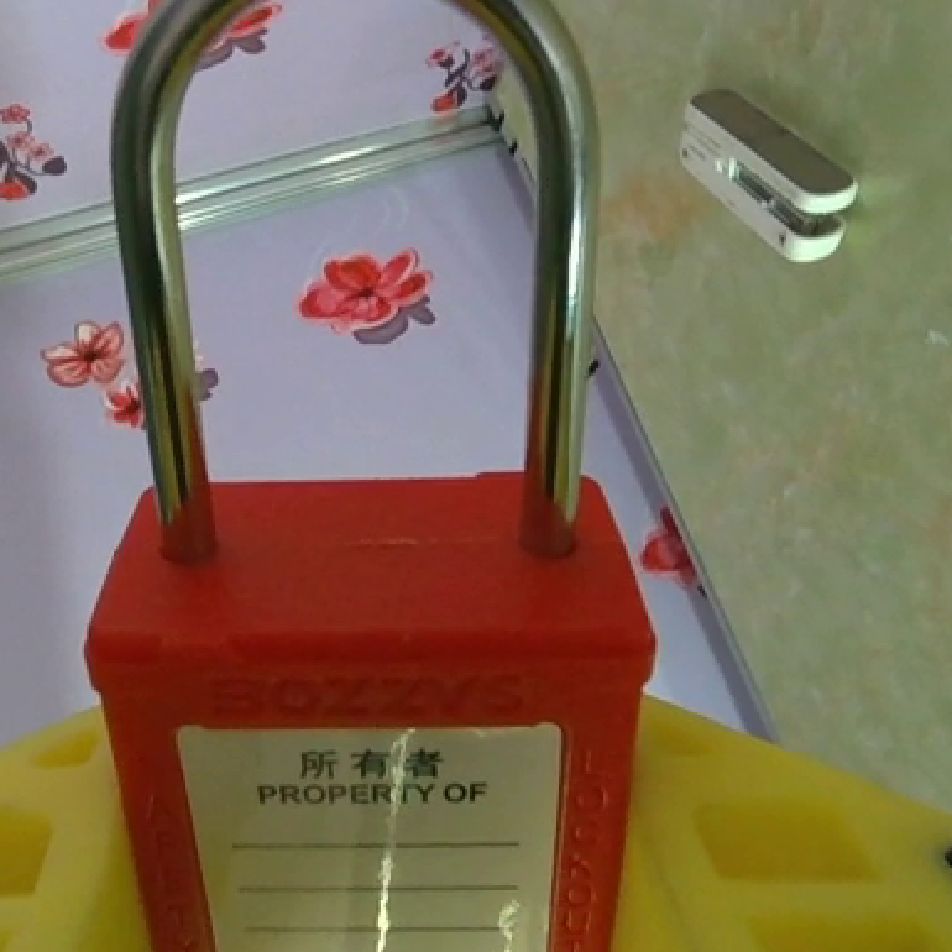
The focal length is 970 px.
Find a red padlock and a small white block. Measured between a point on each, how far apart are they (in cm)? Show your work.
Red padlock: pixel (372, 698), depth ≈ 6.7 cm
Small white block: pixel (767, 174), depth ≈ 44.4 cm
Offset across the image ≈ 22.2 cm
Depth offset = 44.4 - 6.7 = 37.7 cm
Distance = √(offset across the image² + depth offset²) = √(22.2² + 37.7²) = 43.8 cm
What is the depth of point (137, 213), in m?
0.063
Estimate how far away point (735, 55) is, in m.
0.485
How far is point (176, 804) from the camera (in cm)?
7.1
